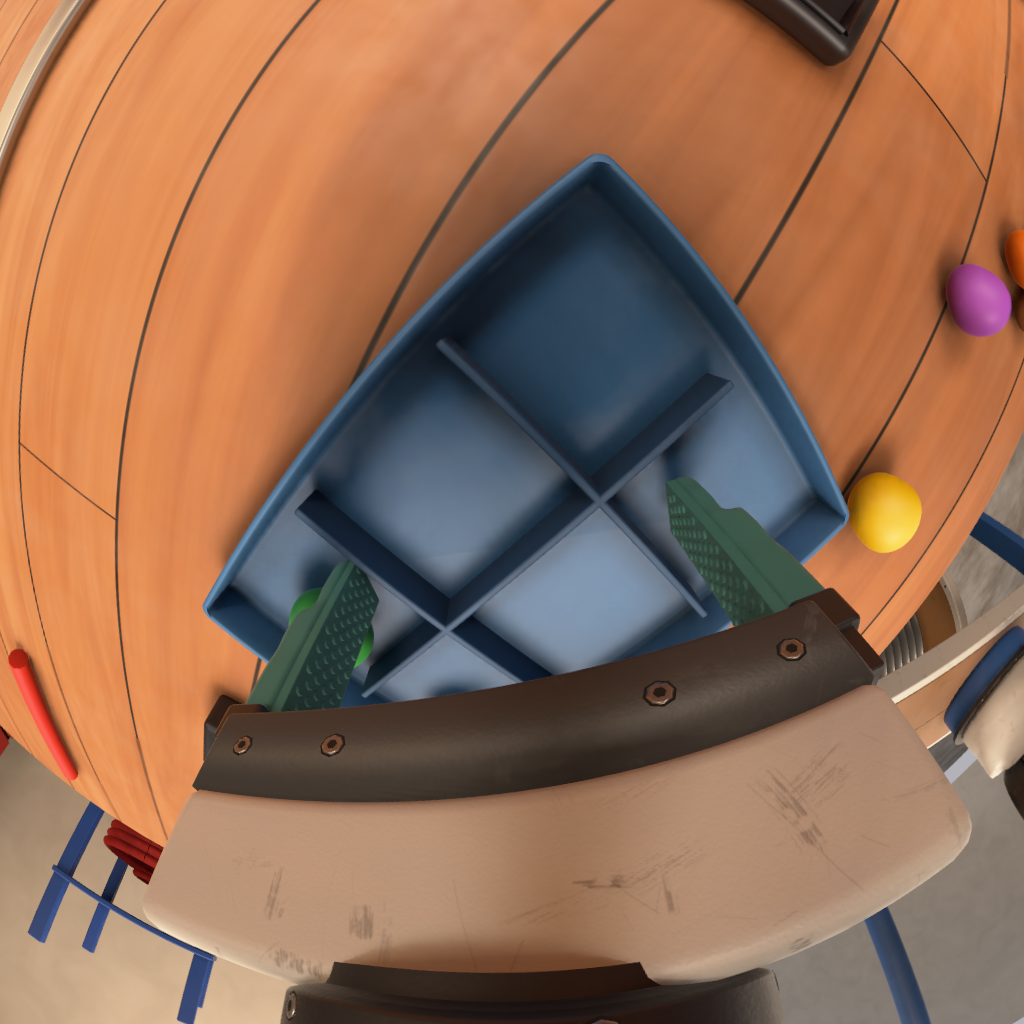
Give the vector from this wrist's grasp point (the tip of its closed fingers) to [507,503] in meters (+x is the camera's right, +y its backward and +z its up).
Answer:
(-0.002, -0.005, 0.015)

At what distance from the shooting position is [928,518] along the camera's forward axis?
0.171m

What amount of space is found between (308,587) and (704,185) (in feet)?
0.717

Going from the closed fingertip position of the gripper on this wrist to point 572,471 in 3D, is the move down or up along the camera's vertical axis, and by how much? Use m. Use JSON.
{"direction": "up", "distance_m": 0.024}

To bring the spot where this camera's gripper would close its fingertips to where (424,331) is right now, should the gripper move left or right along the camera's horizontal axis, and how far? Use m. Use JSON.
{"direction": "left", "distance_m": 0.028}

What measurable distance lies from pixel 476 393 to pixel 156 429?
0.140 m

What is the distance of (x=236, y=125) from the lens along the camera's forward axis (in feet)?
0.311

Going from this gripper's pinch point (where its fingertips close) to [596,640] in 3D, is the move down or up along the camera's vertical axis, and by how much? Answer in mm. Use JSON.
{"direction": "down", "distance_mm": 45}

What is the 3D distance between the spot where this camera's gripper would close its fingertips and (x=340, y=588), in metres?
0.060

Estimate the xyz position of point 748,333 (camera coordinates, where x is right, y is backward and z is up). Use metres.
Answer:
(0.071, -0.112, 0.054)

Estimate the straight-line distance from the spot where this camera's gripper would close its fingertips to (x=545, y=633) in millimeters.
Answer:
53

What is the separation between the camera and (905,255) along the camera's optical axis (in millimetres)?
115

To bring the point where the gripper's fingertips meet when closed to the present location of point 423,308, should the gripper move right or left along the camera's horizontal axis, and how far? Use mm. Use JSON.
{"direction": "left", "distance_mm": 24}

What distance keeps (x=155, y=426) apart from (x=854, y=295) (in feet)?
0.973

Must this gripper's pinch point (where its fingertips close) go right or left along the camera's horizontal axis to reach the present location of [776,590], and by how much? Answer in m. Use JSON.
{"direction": "right", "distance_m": 0.055}

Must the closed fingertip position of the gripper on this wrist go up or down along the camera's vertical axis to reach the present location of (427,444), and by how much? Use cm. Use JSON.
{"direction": "up", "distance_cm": 3.5}

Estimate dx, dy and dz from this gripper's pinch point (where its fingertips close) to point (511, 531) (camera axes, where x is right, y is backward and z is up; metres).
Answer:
(-0.001, -0.010, 0.005)

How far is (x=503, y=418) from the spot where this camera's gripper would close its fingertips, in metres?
0.044

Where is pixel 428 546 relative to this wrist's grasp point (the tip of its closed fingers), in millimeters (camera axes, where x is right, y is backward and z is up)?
(-32, -12, -1)

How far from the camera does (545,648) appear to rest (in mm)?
187
